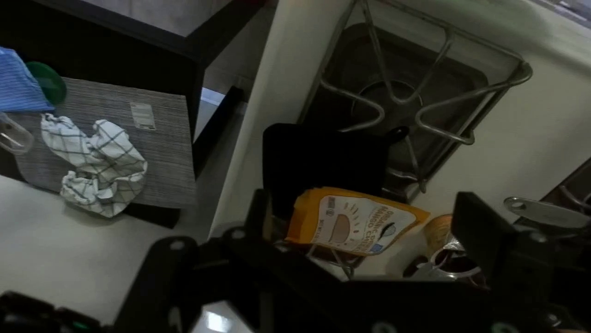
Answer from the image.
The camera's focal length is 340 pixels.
**Question:** Is the plain black mat at (323,159) nearer the camera than the spot at pixel (483,38) is?
**Answer:** Nope.

**Question:** Which is the more distant of the spot at pixel (23,150) and the printed orange-and-white pouch at (353,222)?
**Answer:** The spot at pixel (23,150).

**Question:** Camera-to-spot at pixel (542,206) range? (in inches) Round it.
**Answer:** 15 inches.

**Question:** From the spot at pixel (542,206), how far is the printed orange-and-white pouch at (353,222)? (in inches) Round it.
**Answer:** 9 inches.

**Question:** Where along the depth axis is the spot at pixel (507,143), counting from the camera? (in inches) Round it.
**Answer:** 18 inches.

**Question:** Next, the distance between the plain black mat at (323,159) and the spot at pixel (23,150). (in inches) Round it.
**Answer:** 30 inches.

